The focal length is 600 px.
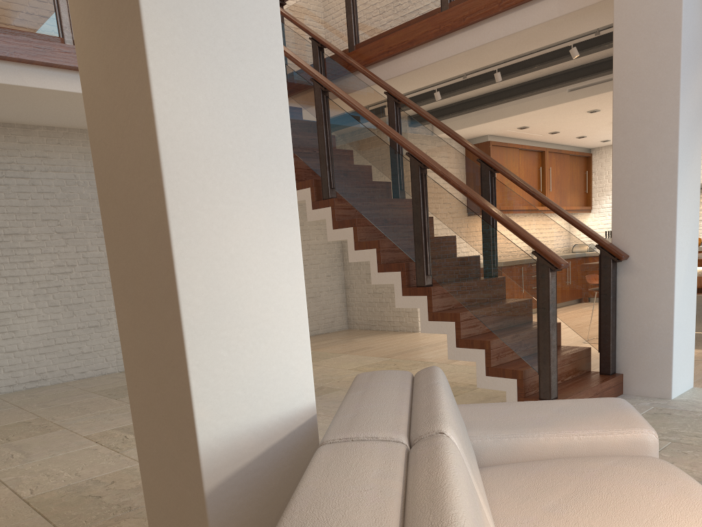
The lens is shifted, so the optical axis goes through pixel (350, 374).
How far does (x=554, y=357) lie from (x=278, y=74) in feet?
8.95

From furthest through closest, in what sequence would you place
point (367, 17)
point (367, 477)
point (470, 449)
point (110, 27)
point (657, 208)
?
point (367, 17) → point (657, 208) → point (470, 449) → point (110, 27) → point (367, 477)

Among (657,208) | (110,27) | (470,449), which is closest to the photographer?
(110,27)

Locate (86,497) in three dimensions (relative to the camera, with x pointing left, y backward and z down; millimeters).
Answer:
(1465, -3305, 675)

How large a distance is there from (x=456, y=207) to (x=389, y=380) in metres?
2.46

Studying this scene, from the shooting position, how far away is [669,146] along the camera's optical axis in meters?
4.02

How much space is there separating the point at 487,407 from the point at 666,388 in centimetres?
249

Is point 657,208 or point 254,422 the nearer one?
point 254,422

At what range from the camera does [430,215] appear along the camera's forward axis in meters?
4.39

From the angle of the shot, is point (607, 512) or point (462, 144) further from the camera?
point (462, 144)

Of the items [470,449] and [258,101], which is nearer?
[258,101]

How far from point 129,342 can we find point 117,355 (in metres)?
5.91

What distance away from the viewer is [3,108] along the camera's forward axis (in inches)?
229

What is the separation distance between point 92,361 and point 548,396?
5507 mm

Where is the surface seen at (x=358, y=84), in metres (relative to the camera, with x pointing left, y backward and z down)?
(-0.07, -5.83, -2.84)

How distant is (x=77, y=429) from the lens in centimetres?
480

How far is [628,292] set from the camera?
4.40 meters

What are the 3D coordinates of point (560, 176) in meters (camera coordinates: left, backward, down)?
(-3.68, -10.50, -3.48)

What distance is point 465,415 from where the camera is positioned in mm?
2470

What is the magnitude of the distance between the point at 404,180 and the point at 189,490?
3.38m

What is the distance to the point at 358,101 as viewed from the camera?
5.87 m

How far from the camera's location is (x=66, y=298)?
22.8ft

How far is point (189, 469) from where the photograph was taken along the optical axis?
178 cm
